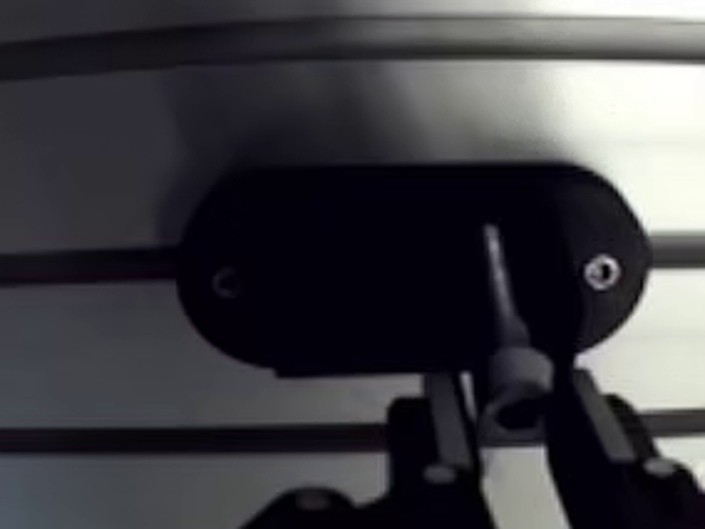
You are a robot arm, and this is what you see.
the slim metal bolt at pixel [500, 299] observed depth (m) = 0.18
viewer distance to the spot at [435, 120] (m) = 0.20
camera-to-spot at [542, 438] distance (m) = 0.18
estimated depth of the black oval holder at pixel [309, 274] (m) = 0.20
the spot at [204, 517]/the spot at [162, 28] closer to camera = spot at [162, 28]
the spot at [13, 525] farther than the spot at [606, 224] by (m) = 0.05
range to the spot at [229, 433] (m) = 0.24
